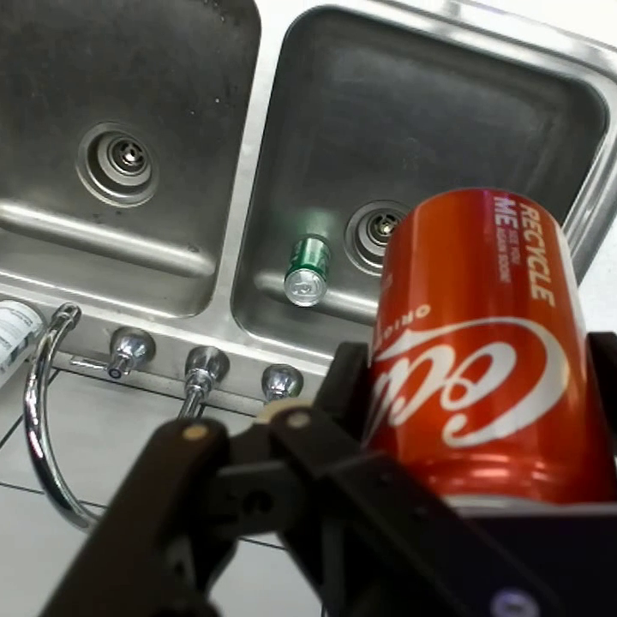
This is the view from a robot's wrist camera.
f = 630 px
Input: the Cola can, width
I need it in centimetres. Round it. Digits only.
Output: 5
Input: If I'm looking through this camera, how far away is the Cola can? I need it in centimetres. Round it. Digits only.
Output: 13
